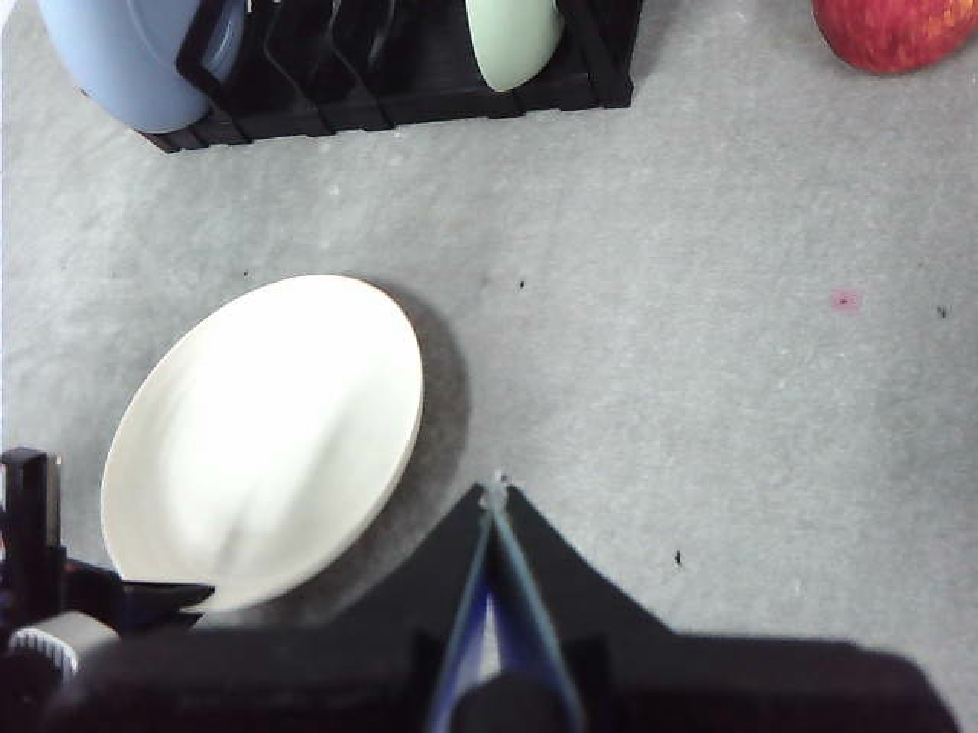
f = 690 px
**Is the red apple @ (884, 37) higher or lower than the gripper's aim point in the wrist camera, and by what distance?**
3.8 inches up

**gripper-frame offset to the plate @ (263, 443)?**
5.7 inches left; 5.0 inches down; 10.7 inches forward

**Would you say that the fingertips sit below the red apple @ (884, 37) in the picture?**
yes

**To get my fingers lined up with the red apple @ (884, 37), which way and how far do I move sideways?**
6.5 inches right

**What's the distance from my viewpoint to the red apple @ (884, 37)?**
around 11.7 inches

